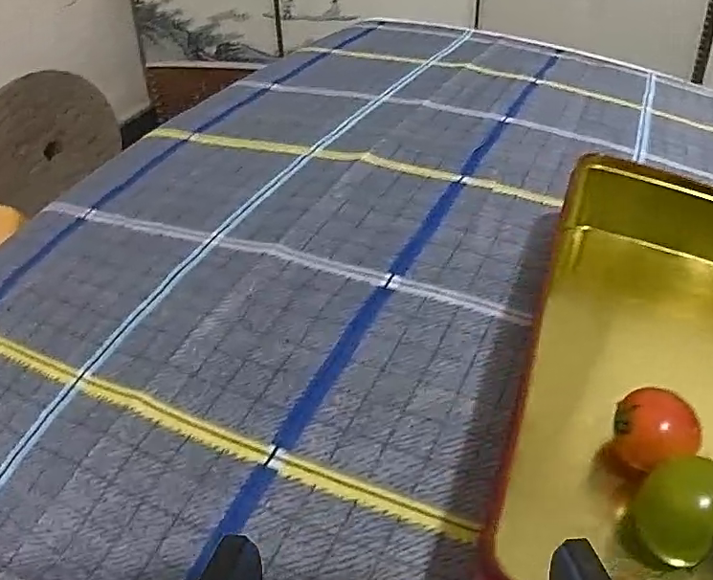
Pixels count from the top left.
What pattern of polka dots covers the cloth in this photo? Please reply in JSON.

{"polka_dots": false, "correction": "The cloth has no polka dots; it has a plaid pattern of crossing stripes."}

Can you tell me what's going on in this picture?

A gold-coloured tray holding a red and a green tomato-like item sits on a grey checked cloth, with dark gripper tips at the bottom edge and a round stone-like disc with a hole in the background.

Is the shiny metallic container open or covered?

It is open, with no lid on it.

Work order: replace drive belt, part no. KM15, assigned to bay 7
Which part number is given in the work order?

The part number given is KM15.

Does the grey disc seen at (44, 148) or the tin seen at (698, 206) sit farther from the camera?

grey disc

